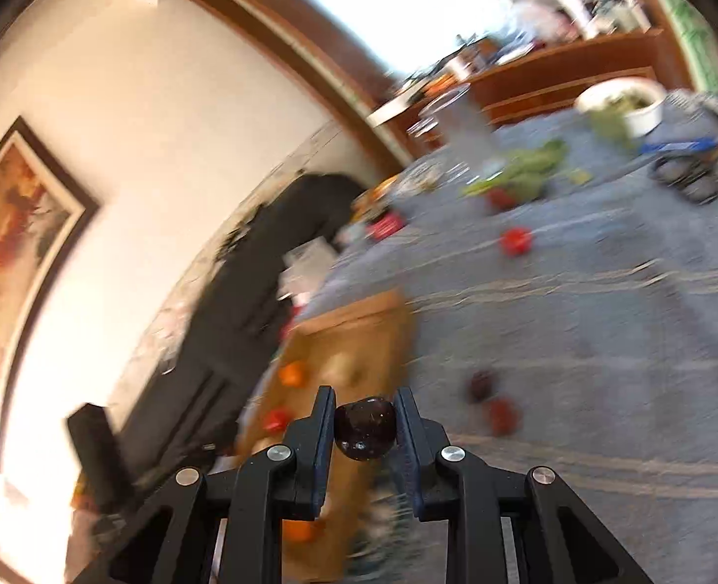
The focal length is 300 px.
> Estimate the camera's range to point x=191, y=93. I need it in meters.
1.179m
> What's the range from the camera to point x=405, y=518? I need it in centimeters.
18.2cm
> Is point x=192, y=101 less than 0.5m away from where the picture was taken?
No
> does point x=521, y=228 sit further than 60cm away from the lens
No
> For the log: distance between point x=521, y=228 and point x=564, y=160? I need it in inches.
6.9in
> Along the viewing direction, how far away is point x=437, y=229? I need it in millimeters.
429mm
